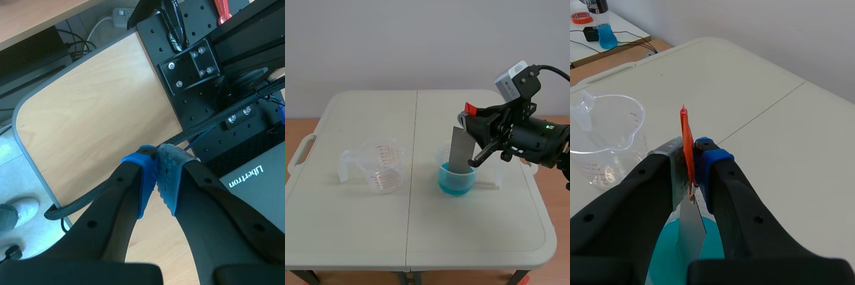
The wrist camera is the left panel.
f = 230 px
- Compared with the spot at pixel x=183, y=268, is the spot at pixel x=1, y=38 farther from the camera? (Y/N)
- N
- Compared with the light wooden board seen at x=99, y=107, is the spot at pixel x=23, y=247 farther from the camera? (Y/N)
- Y
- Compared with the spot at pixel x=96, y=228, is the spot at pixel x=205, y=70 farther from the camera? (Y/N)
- Y
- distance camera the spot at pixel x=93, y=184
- Around 37.7 centimeters.
